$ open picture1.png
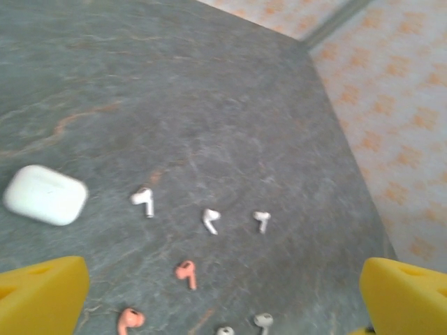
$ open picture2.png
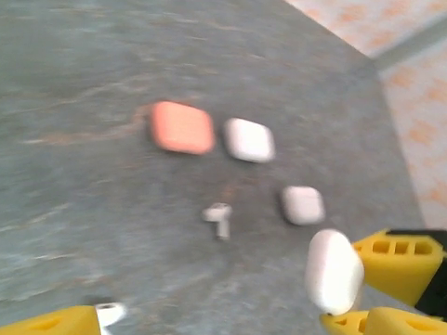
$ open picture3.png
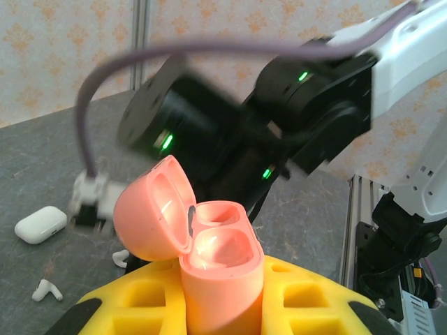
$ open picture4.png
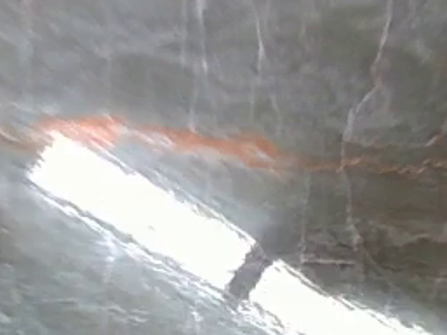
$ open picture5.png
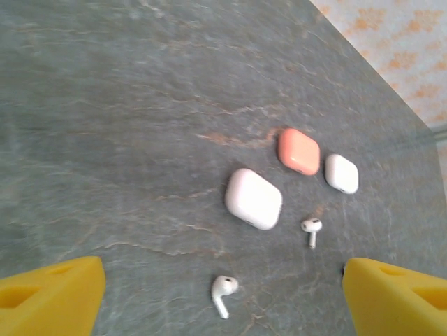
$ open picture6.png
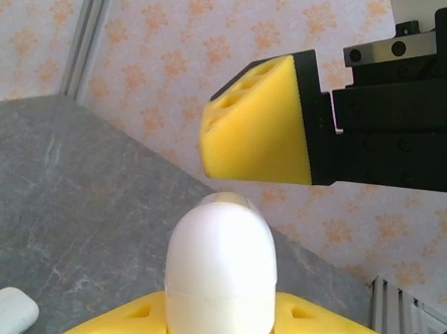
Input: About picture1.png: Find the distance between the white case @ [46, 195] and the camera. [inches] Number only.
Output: 9.3
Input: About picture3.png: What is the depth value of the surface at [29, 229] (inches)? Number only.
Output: 14.3
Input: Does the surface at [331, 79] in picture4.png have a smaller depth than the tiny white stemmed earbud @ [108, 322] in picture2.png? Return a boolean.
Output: true
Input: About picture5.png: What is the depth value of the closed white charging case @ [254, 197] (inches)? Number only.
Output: 9.6
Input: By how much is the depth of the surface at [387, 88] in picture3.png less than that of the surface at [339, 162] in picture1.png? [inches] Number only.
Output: 17.5
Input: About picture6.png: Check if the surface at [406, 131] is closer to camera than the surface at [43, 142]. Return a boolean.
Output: true
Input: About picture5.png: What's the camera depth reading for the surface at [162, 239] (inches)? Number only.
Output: 8.0
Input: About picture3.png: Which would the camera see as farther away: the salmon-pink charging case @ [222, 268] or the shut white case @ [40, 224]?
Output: shut white case
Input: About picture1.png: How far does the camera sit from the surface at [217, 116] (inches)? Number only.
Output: 17.3
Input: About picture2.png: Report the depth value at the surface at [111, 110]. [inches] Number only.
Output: 12.0
